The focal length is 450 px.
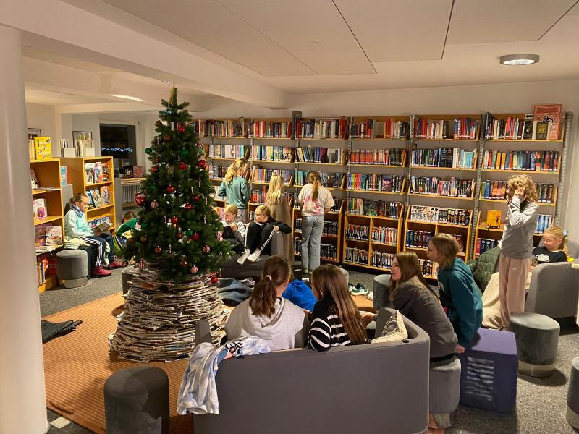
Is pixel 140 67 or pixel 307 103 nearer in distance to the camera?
pixel 140 67

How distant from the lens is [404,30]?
132 inches

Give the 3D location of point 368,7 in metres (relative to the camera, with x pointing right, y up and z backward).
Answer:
(0.50, 1.33, -2.82)

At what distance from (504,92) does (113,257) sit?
6.41 metres

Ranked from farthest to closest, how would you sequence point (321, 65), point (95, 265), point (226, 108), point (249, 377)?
point (226, 108), point (95, 265), point (321, 65), point (249, 377)

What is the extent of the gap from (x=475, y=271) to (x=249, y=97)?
3.78m

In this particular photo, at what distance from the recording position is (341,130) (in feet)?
23.2

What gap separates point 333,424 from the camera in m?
2.46

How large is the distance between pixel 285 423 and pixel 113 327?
3016 millimetres

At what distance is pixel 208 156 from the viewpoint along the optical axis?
8625mm

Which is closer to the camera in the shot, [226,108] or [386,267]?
[386,267]

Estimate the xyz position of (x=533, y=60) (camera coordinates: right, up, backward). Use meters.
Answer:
(2.36, 1.51, -4.30)

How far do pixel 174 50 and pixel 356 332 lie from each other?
10.2 ft

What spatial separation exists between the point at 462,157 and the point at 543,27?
10.4ft

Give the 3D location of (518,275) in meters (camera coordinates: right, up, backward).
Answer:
(2.33, -0.59, -4.55)

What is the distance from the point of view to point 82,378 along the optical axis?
3736 millimetres

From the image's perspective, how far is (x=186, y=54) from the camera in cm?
442

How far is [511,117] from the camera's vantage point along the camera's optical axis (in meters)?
5.96

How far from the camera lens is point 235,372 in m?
2.36

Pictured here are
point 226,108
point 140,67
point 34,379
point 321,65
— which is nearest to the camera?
point 34,379

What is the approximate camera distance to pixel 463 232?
21.4 feet

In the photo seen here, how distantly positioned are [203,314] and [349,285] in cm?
265

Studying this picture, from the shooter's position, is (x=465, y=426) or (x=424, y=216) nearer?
(x=465, y=426)
